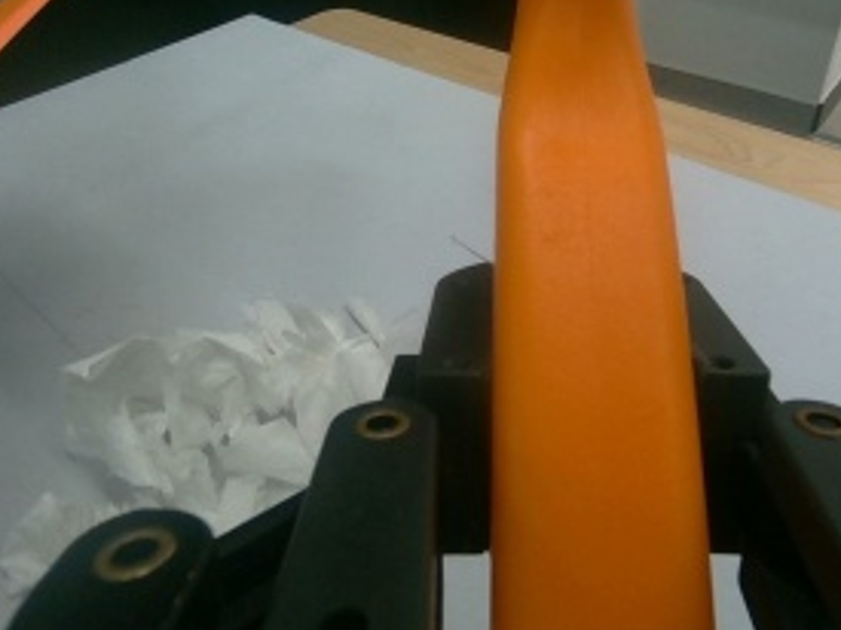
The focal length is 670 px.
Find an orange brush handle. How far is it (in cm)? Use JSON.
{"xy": [600, 582], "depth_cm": 6.5}
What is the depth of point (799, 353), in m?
0.279
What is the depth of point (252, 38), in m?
0.557
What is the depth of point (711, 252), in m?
0.332
